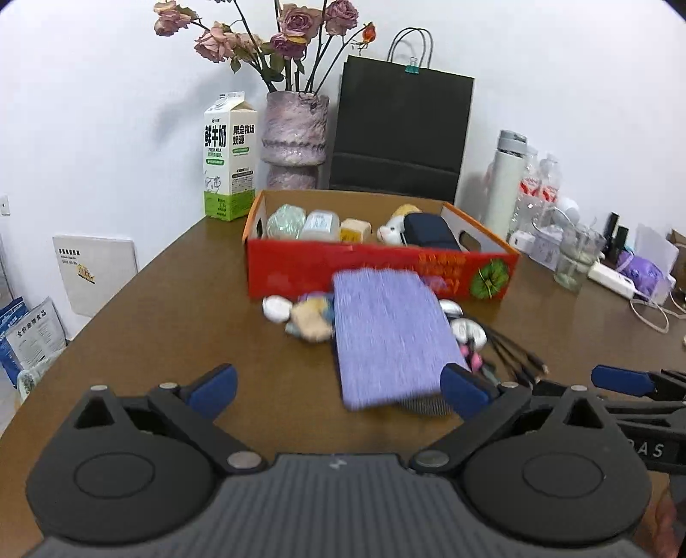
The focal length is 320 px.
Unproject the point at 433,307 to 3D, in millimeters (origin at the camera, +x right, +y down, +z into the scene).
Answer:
(84, 19, 277)

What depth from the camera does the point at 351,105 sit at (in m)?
0.529

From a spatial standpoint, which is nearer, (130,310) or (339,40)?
(130,310)

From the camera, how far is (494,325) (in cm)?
34.0

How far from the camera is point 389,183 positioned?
0.596 m

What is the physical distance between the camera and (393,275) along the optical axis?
0.315 meters

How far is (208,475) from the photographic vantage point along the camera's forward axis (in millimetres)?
51

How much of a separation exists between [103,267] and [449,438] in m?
1.113

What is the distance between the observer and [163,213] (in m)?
0.759

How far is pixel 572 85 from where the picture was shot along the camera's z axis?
525mm

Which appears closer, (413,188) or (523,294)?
(523,294)

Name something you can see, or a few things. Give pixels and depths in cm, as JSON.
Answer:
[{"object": "milk carton", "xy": [229, 156], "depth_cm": 48.4}, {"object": "brown table", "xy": [171, 309], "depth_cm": 30.3}, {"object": "black paper bag", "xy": [398, 133], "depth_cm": 54.9}, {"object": "red cardboard box", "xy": [377, 256], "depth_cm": 32.1}, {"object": "purple notebook", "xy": [388, 337], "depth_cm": 25.7}]

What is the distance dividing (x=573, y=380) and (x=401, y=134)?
0.499 m

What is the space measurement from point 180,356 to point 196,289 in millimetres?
114

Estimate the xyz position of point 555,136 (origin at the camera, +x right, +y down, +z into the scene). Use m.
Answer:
(0.541, -0.376, 0.602)

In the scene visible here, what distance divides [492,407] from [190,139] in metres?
0.816

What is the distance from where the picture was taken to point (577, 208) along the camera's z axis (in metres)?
0.620

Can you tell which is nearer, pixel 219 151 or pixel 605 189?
pixel 219 151
